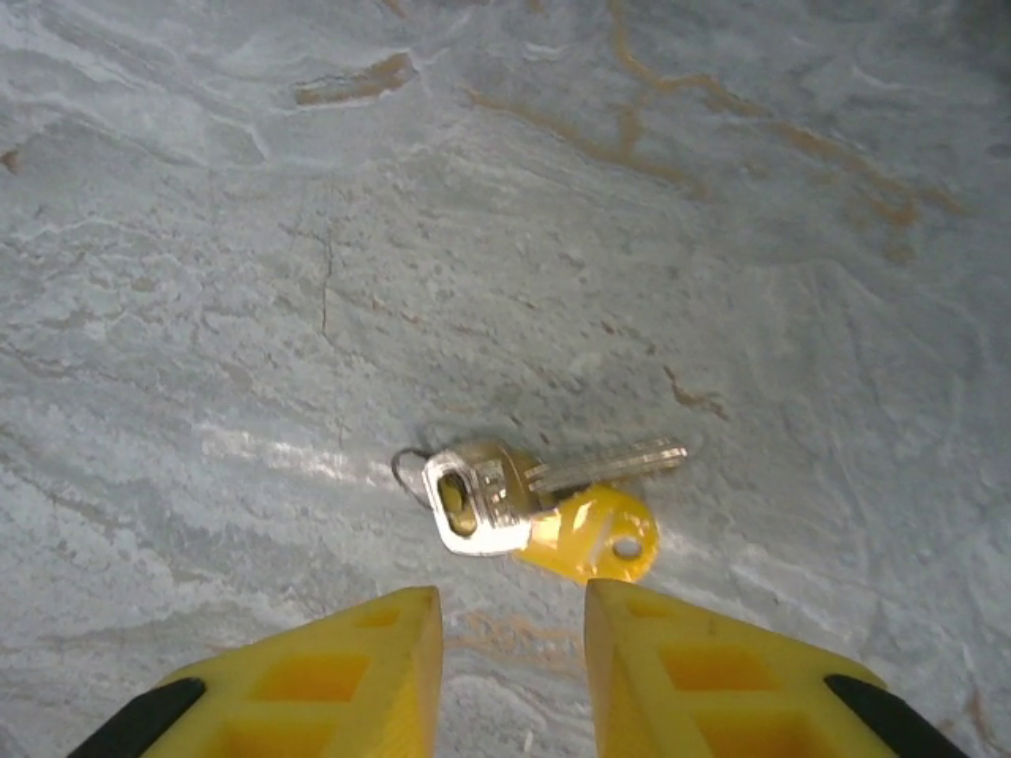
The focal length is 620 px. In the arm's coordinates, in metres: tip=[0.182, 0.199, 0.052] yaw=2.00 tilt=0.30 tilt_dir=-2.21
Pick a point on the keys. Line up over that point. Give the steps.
Keys: pixel (482, 498)
Where the gripper would land: (537, 520)
Error right in the picture ~ -0.011 m
Error up in the picture ~ 0.005 m
Picture right, in the arm's axes = (cos(yaw), sin(yaw)) = (cos(2.00), sin(2.00)) = (-0.416, 0.909)
Picture up, in the arm's axes = (-sin(yaw), cos(yaw)) = (-0.909, -0.416)
Move = error right * picture right + error up * picture up = -0.011 * (-0.416, 0.909) + 0.005 * (-0.909, -0.416) = (0.000, -0.012) m
New position = tip + move = (0.182, 0.199) + (0.000, -0.012) = (0.182, 0.187) m
Length of the move = sqrt(0.000**2 + (-0.012)**2) = 0.012 m
Lined up before the move (within 0.02 m)? 0.012 < 0.02, so yes
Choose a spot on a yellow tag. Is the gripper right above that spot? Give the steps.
Yellow tag: pixel (599, 532)
Where the gripper would land: (537, 520)
Error right in the picture ~ 0.013 m
Error up in the picture ~ -0.003 m
Picture right, in the arm's axes = (cos(yaw), sin(yaw)) = (cos(2.00), sin(2.00)) = (-0.416, 0.909)
Picture up, in the arm's axes = (-sin(yaw), cos(yaw)) = (-0.909, -0.416)
Move = error right * picture right + error up * picture up = 0.013 * (-0.416, 0.909) + (-0.003) * (-0.909, -0.416) = (-0.003, 0.013) m
New position = tip + move = (0.182, 0.199) + (-0.003, 0.013) = (0.179, 0.212) m
Length of the move = sqrt((-0.003)**2 + 0.013**2) = 0.013 m
Lined up (within 0.02 m)? 0.013 < 0.02, so yes
